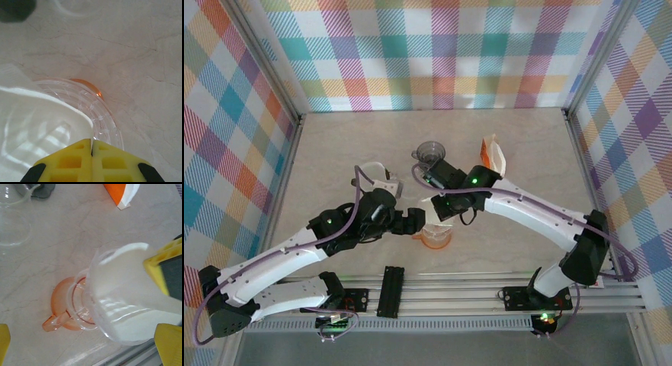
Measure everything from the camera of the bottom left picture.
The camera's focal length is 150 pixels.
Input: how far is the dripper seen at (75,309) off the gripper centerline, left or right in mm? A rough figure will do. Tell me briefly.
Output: Roughly 8 millimetres left.
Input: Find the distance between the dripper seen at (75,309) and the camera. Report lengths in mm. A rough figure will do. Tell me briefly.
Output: Roughly 211 millimetres.
